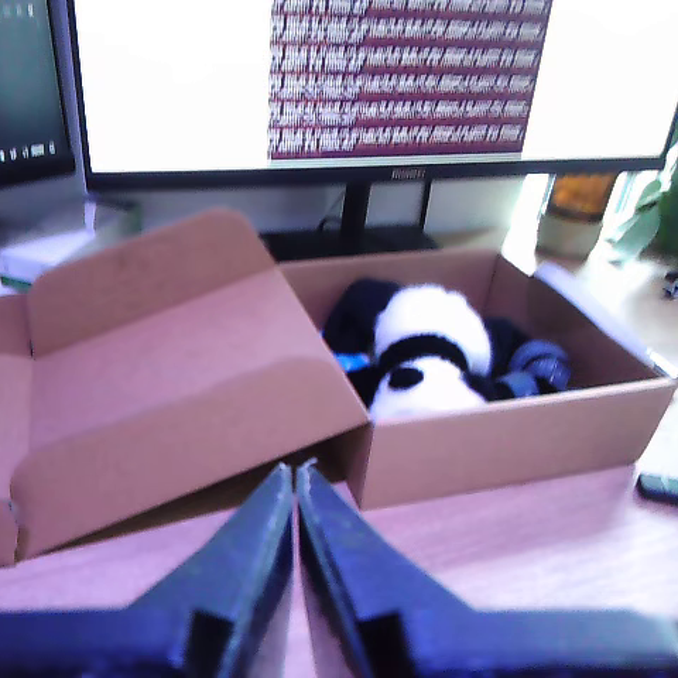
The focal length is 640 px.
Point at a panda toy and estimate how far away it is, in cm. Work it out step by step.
Location: (430, 346)
Opposite edges: (373, 353), (490, 353)
Size in the image = 490 - 373 = 117 px
Physical size ≈ 8.4 cm
Depth = focal length × physical size / size in the image = 640 × 8.4 / 117 = 45.9 cm
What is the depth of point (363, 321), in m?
0.51
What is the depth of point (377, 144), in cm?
54.7
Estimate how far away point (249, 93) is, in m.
0.50
